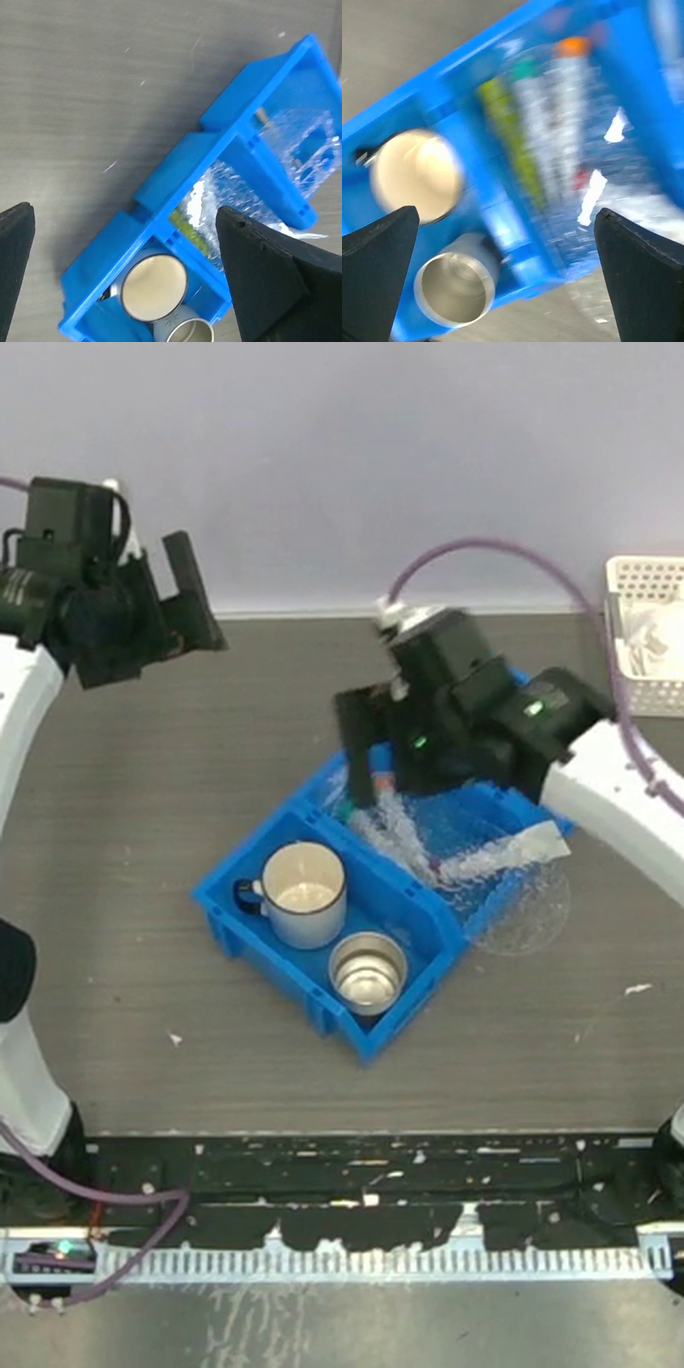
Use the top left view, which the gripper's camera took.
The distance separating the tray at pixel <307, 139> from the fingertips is 16 inches.
